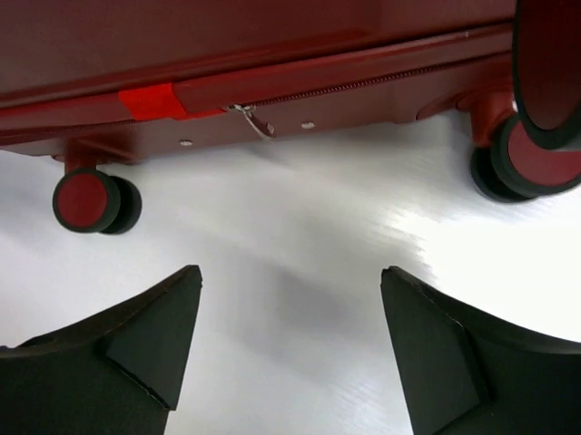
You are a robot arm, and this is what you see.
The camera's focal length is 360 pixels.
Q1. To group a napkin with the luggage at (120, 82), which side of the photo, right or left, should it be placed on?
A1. left

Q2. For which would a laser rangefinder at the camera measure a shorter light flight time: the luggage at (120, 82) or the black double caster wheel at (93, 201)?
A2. the luggage

